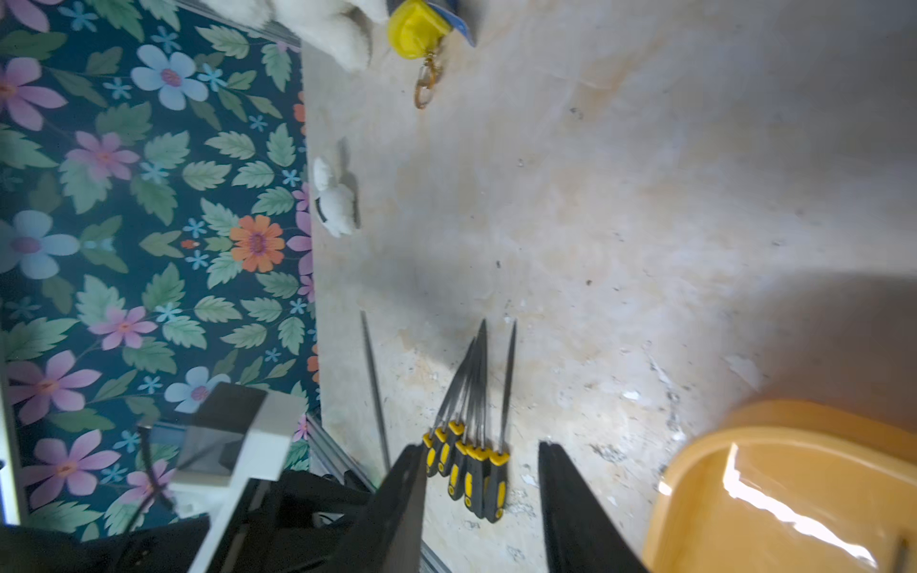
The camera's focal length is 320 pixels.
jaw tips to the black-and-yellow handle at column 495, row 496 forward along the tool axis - 112 mm.
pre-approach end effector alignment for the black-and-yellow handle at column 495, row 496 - Right: 18 mm, down: 200 mm.
